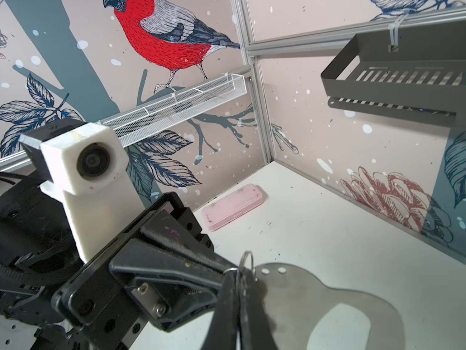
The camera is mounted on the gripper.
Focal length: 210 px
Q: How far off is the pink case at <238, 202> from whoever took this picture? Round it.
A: 69 cm
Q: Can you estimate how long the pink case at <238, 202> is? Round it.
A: 20 cm
